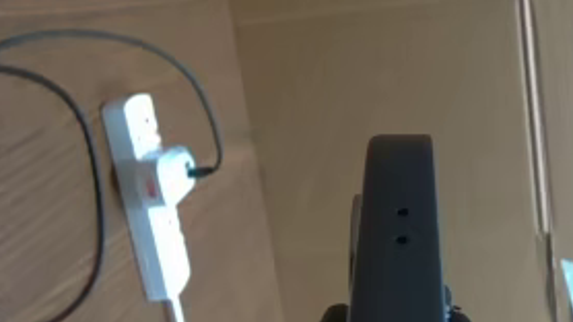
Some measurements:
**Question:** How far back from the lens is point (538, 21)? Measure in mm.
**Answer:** Close to 910 millimeters.

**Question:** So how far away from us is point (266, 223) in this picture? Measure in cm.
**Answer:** 109.3 centimeters.

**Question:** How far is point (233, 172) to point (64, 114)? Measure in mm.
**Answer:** It comes to 387 millimeters.

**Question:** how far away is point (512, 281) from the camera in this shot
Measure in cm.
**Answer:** 102.8 centimeters, roughly.

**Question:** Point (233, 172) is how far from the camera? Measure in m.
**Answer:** Close to 0.977 meters.

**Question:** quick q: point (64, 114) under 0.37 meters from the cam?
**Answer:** no

